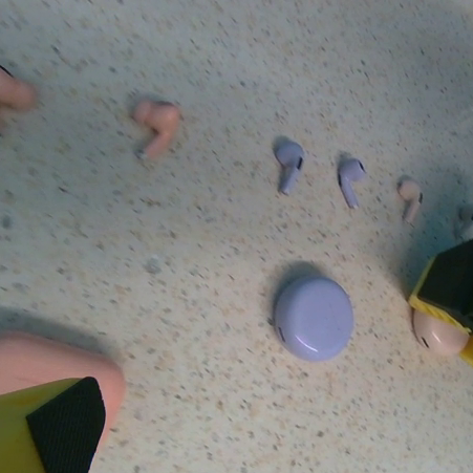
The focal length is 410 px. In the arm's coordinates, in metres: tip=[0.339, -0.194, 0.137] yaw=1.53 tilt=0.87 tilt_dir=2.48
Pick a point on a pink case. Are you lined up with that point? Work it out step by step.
Pink case: at (29, 366)
Where the gripper would land if it went straight down: (151, 364)
Gap right in the image ≈ -0.051 m
Gap up in the image ≈ 0.003 m
Image right, in the arm's axes = (cos(yaw), sin(yaw)) = (cos(1.53), sin(1.53)) = (0.041, 0.999)
Image up, in the arm's axes = (-sin(yaw), cos(yaw)) = (-0.999, 0.041)
Move = gap right · image right + gap up · image up = -0.051 · (0.041, 0.999) + 0.003 · (-0.999, 0.041) = (-0.005, -0.051) m
New position = tip + move = (0.339, -0.194) + (-0.005, -0.051) = (0.334, -0.245) m
Distance to move = √((-0.005)² + (-0.051)²) = 0.051 m
Lined up (within 0.02 m)? 0.051 ≥ 0.02, so no
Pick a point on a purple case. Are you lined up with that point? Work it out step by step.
Purple case: at (314, 318)
Where the gripper would land if it went straight down: (151, 364)
Gap right in the image ≈ 0.081 m
Gap up in the image ≈ 0.023 m
Image right, in the arm's axes = (cos(yaw), sin(yaw)) = (cos(1.53), sin(1.53)) = (0.041, 0.999)
Image up, in the arm's axes = (-sin(yaw), cos(yaw)) = (-0.999, 0.041)
Move = gap right · image right + gap up · image up = 0.081 · (0.041, 0.999) + 0.023 · (-0.999, 0.041) = (-0.020, 0.082) m
New position = tip + move = (0.339, -0.194) + (-0.020, 0.082) = (0.319, -0.112) m
Distance to move = √((-0.020)² + 0.082²) = 0.084 m
Lined up (within 0.02 m)? 0.084 ≥ 0.02, so no
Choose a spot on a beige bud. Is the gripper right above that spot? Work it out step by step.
Beige bud: at (410, 197)
Where the gripper would land if it went straight down: (151, 364)
Gap right in the image ≈ 0.176 m
Gap up in the image ≈ 0.114 m
Image right, in the arm's axes = (cos(yaw), sin(yaw)) = (cos(1.53), sin(1.53)) = (0.041, 0.999)
Image up, in the arm's axes = (-sin(yaw), cos(yaw)) = (-0.999, 0.041)
Move = gap right · image right + gap up · image up = 0.176 · (0.041, 0.999) + 0.114 · (-0.999, 0.041) = (-0.107, 0.180) m
New position = tip + move = (0.339, -0.194) + (-0.107, 0.180) = (0.232, -0.014) m
Distance to move = √((-0.107)² + 0.180²) = 0.209 m
Lined up (within 0.02 m)? 0.209 ≥ 0.02, so no
